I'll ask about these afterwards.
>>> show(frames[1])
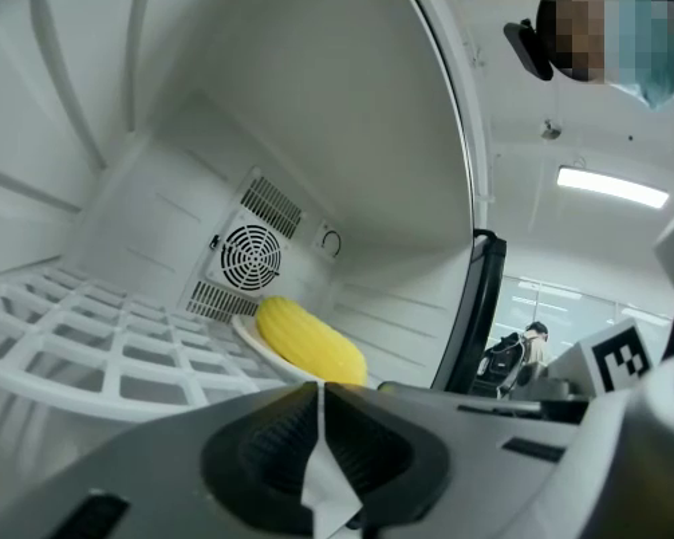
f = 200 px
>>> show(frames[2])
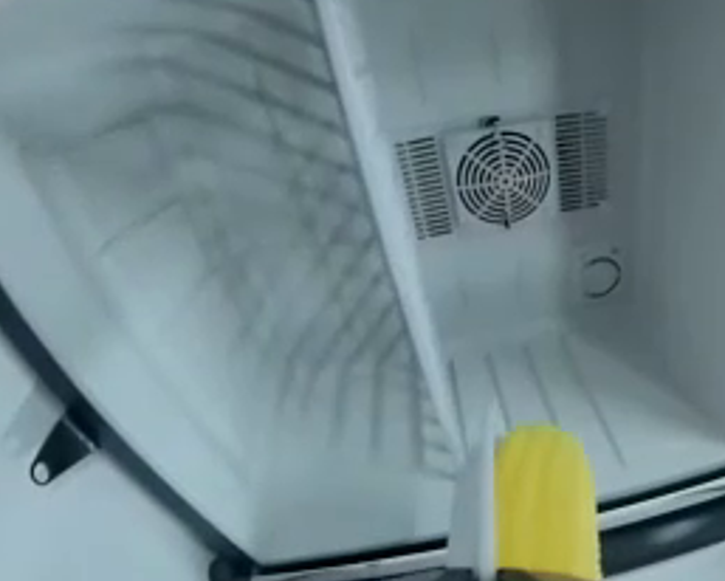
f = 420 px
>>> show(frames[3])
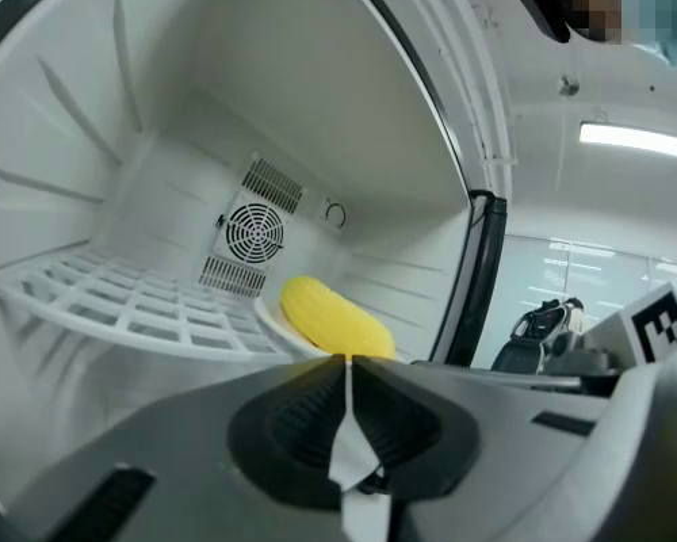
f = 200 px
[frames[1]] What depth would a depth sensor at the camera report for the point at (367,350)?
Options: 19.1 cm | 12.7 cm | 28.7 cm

28.7 cm

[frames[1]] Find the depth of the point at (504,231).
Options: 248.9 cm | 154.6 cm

248.9 cm

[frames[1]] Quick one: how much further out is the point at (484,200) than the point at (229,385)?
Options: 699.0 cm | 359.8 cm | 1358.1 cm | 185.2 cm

185.2 cm

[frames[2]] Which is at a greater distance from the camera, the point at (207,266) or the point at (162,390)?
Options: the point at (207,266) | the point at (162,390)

the point at (207,266)

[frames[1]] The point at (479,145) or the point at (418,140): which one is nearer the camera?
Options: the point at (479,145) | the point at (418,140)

the point at (418,140)

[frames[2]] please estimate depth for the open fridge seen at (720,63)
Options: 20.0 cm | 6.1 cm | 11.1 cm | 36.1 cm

20.0 cm

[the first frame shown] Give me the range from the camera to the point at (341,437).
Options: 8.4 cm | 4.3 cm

8.4 cm

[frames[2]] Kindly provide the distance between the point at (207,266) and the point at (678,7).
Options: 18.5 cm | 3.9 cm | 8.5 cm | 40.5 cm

40.5 cm

